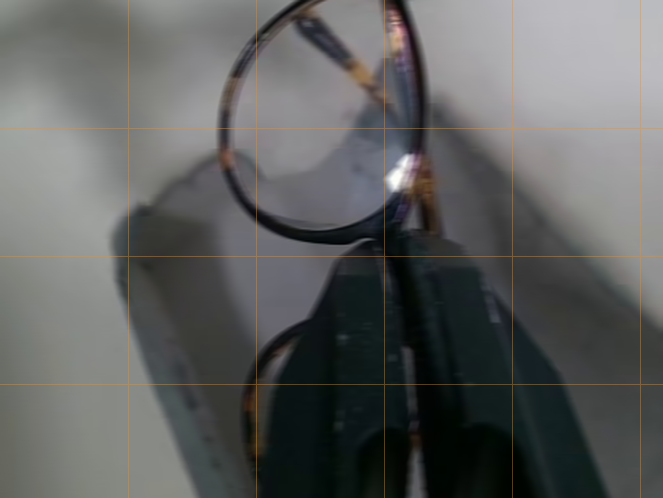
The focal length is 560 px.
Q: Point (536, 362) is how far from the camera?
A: 69 mm.
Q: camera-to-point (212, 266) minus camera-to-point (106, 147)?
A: -42 mm.
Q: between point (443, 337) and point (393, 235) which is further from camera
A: Point (393, 235).
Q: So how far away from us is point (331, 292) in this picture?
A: 77 mm.
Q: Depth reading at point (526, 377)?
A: 65 mm.
